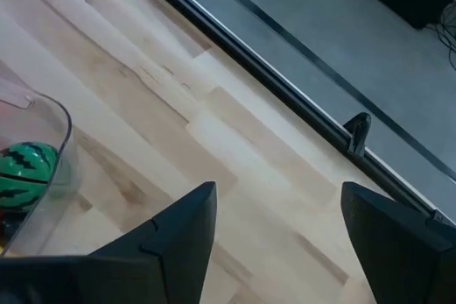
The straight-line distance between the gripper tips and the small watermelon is 9.6 inches.
